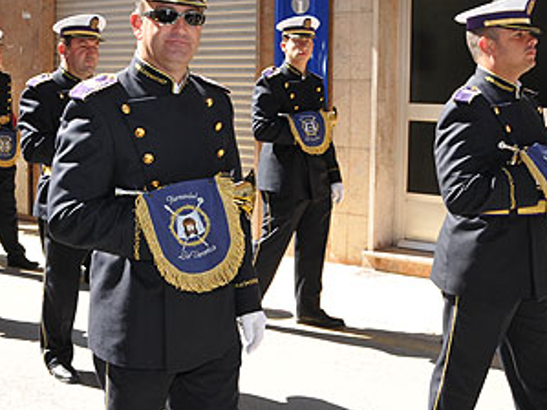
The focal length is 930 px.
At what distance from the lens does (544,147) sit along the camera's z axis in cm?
432

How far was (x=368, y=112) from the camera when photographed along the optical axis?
9082 mm

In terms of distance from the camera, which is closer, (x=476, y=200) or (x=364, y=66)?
(x=476, y=200)

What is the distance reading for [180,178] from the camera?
3389 millimetres

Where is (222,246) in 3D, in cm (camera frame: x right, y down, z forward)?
(-18, 14, 322)

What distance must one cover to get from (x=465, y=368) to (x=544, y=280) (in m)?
0.52

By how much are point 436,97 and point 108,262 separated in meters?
6.33

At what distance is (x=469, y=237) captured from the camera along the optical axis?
14.3 ft

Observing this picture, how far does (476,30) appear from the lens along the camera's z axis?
4.41m

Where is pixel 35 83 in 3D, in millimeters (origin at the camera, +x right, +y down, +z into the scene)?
(-1670, -853, 6408)

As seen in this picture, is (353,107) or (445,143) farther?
(353,107)

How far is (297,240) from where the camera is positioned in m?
7.42

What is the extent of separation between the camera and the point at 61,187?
3.28 metres

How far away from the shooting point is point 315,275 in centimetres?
724

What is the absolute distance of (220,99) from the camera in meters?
3.60

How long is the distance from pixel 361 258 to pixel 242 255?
6043 mm

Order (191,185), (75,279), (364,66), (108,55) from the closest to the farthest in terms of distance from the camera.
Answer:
(191,185) < (75,279) < (364,66) < (108,55)

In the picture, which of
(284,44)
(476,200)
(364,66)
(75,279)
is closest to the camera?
(476,200)

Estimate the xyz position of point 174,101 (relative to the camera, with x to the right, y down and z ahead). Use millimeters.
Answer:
(-363, -381, 3421)

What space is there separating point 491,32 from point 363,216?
497 centimetres

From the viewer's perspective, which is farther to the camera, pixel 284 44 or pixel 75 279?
pixel 284 44

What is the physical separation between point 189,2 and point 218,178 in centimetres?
69

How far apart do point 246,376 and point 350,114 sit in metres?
3.82
